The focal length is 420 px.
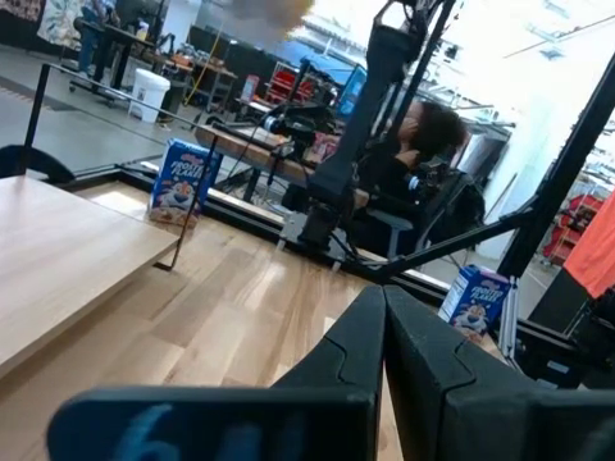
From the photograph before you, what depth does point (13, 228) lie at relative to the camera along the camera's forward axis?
1.341 ft

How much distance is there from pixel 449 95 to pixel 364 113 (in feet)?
14.840

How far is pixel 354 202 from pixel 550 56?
4.857 m

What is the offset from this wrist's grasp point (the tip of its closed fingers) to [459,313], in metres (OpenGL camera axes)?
(0.233, -0.118, -0.562)

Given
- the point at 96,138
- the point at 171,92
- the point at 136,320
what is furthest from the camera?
the point at 171,92

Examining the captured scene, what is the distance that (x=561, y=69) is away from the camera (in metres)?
4.376

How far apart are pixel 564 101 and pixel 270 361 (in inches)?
207.08

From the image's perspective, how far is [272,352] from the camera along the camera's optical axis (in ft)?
1.474

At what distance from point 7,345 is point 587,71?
5.525 m

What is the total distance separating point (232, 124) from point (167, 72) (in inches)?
133.13

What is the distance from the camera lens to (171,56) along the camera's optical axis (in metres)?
4.944

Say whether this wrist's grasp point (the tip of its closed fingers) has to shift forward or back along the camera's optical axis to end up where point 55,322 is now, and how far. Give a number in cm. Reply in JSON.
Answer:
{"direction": "forward", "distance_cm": 20.4}

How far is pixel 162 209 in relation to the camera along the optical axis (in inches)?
26.20

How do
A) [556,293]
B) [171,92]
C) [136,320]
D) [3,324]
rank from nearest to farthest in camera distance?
[3,324], [136,320], [556,293], [171,92]

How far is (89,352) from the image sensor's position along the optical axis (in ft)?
1.172

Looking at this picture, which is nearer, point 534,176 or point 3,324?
point 3,324

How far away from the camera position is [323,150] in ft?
6.401

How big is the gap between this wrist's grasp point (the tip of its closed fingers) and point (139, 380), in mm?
304

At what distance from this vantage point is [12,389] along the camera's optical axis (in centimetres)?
30.0

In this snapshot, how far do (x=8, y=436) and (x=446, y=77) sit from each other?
5.135 meters

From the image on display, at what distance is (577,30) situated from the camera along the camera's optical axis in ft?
13.455

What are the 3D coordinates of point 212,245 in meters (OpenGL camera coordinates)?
(-0.147, -0.023, -0.663)

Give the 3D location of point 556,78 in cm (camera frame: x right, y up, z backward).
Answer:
(281.6, 172.2, -441.7)

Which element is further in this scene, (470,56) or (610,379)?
(470,56)

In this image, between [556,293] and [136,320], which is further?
[556,293]

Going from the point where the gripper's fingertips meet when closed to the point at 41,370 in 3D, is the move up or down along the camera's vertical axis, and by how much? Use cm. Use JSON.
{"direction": "down", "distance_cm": 8.4}

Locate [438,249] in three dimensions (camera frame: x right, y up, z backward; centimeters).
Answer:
(24.3, -3.4, -74.6)
